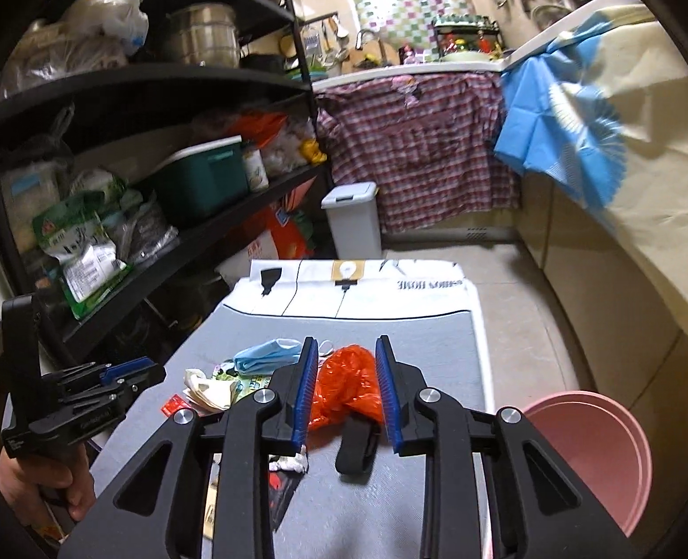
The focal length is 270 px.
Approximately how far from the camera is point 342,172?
1.119 metres

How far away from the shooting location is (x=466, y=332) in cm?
31.5

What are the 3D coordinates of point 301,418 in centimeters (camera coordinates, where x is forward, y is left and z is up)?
(7.3, 1.3, -4.2)

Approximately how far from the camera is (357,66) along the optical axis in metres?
1.138

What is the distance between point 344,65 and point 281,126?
899 mm

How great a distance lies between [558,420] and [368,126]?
111.5 cm

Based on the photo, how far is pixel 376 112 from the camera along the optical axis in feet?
3.074

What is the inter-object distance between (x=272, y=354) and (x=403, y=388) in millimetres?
258

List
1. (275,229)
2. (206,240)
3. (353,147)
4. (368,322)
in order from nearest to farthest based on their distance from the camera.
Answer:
1. (368,322)
2. (206,240)
3. (275,229)
4. (353,147)

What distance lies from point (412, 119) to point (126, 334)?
1.158 meters

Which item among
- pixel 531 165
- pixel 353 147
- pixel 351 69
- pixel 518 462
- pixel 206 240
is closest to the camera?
pixel 518 462

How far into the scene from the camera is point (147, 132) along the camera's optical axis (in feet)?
2.040

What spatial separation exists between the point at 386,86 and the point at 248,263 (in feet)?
2.808

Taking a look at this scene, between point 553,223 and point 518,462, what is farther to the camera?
point 553,223

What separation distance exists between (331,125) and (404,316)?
91.9 cm

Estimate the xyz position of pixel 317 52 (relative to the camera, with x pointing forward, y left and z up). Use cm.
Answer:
(125.5, 17.1, 143.5)

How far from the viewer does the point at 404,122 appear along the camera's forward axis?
93.1 centimetres

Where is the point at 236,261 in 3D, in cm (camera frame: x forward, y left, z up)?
(65.6, 27.6, 4.6)

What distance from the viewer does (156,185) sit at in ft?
1.579

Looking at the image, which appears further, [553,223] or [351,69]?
[351,69]

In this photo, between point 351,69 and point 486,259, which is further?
point 351,69

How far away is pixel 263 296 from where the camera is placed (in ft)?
1.662

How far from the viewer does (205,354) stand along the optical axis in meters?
0.374
